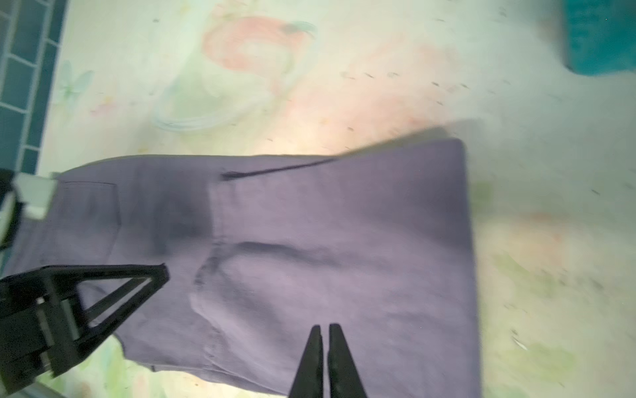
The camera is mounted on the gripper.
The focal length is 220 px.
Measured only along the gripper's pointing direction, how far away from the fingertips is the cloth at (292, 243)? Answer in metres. 0.123 m.
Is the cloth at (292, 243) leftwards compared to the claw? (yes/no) Yes.
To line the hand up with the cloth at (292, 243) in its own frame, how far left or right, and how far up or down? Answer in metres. 0.028 m to the left and 0.044 m down.
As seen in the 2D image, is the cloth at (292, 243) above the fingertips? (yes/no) Yes.
